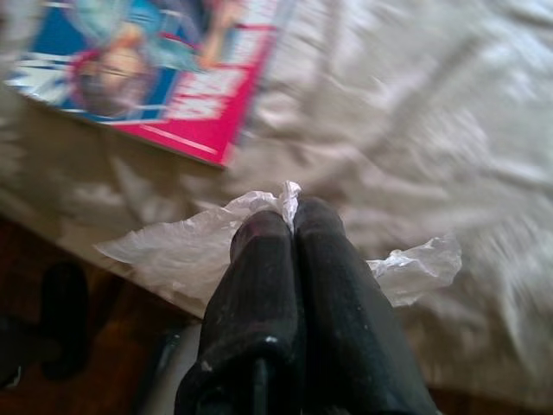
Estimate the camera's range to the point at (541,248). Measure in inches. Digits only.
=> 10.4
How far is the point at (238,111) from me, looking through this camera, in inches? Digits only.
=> 9.4
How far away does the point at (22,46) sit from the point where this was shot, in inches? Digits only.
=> 8.8
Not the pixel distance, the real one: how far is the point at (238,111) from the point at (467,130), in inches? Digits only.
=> 6.8
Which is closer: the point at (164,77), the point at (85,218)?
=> point at (164,77)
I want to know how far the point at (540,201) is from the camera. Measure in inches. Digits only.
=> 10.4
